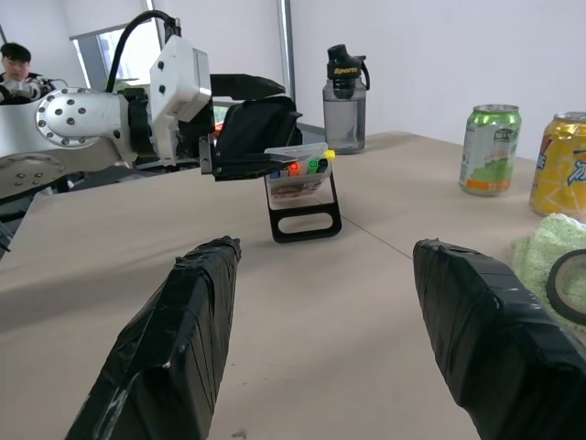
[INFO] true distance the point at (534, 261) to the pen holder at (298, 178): 21.9 centimetres
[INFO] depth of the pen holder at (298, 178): 37.8 centimetres
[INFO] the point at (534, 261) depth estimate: 26.8 centimetres
